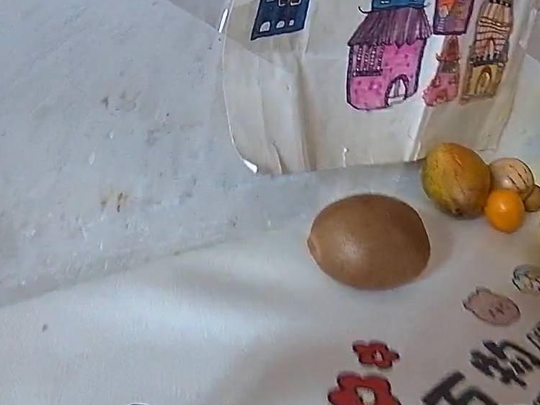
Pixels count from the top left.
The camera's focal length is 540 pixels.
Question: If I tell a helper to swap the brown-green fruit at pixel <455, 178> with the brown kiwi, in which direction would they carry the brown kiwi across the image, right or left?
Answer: right

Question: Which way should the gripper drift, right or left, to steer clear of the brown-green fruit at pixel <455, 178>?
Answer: left

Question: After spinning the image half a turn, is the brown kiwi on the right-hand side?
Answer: no

